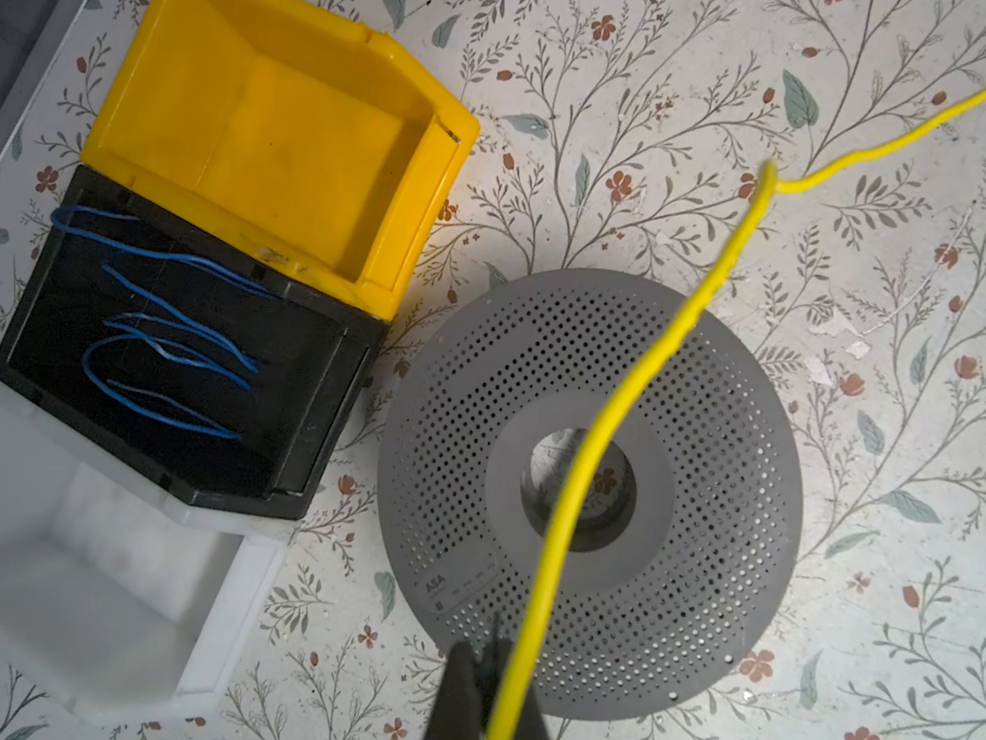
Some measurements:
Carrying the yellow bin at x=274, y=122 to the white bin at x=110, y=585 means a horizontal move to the left in the frame.
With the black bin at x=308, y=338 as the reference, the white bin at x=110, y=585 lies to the left in the picture.
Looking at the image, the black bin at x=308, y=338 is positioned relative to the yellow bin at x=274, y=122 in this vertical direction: down.
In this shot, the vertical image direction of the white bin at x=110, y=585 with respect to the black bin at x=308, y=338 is down.
